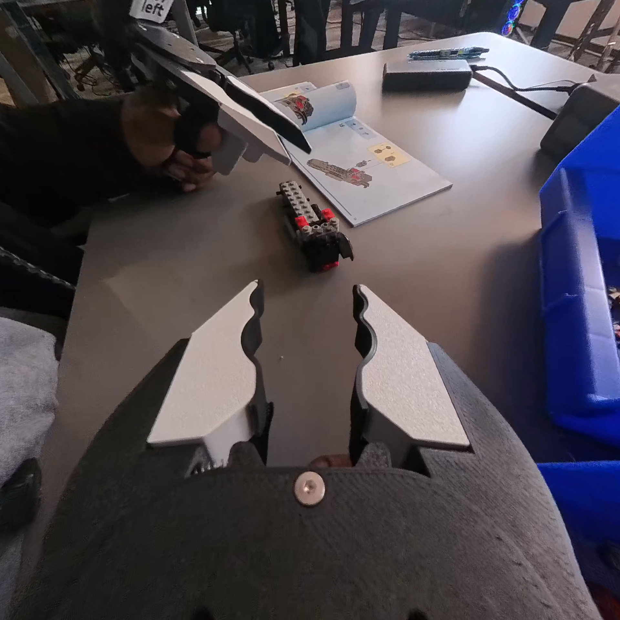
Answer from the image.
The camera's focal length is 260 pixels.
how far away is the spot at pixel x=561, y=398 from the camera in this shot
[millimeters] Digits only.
126

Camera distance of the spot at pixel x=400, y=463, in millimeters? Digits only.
67

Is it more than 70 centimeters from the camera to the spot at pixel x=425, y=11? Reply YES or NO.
YES

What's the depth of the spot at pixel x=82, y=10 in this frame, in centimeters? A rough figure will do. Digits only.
158

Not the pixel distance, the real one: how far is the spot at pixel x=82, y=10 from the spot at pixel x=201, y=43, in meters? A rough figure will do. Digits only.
1.77

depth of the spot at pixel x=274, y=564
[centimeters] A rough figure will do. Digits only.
4

